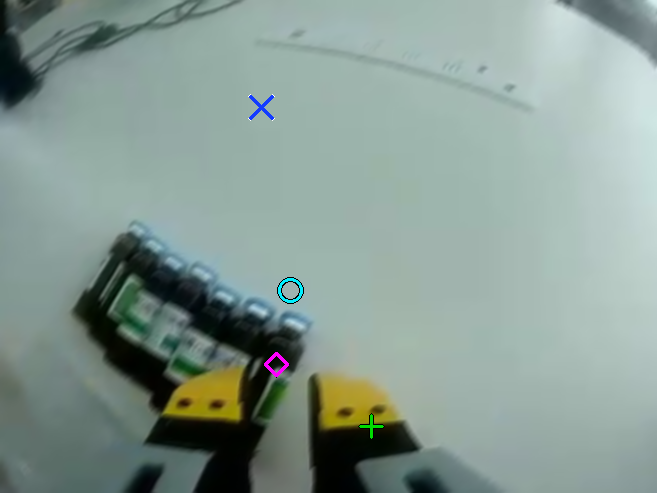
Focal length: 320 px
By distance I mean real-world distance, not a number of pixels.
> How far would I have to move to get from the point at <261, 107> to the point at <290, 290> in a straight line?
0.153 m
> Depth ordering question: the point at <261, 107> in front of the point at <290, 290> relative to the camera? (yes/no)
no
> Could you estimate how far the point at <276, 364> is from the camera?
0.131 m
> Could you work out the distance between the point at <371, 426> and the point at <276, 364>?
0.064 m
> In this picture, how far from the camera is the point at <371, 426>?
0.076 m
